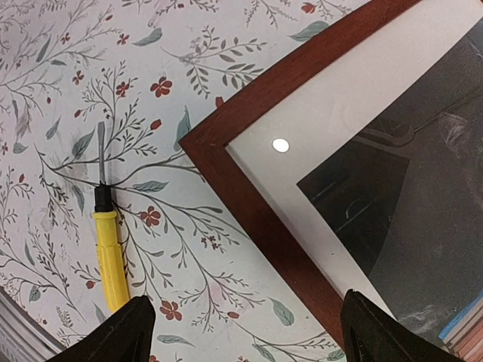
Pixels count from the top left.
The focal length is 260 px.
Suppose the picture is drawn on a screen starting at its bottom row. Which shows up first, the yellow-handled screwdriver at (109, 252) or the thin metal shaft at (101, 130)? The yellow-handled screwdriver
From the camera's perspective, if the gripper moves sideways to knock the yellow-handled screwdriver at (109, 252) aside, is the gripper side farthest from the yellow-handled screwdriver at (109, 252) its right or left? Right
